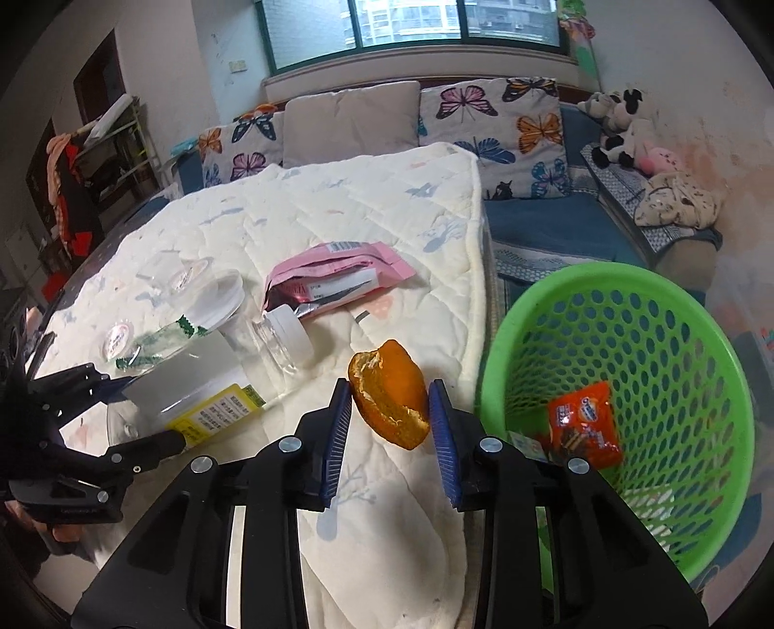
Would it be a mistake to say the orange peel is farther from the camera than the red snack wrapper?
Yes.
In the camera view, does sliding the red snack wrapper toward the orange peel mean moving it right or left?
Left.
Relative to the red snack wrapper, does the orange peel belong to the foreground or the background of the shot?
The foreground.
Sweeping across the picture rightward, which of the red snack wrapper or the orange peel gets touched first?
The orange peel.
